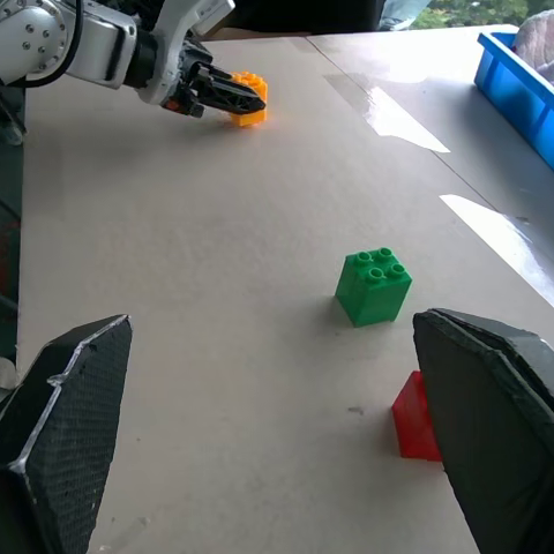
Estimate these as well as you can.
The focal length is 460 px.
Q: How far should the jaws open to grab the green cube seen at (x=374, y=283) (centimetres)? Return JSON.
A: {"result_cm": 5.0}
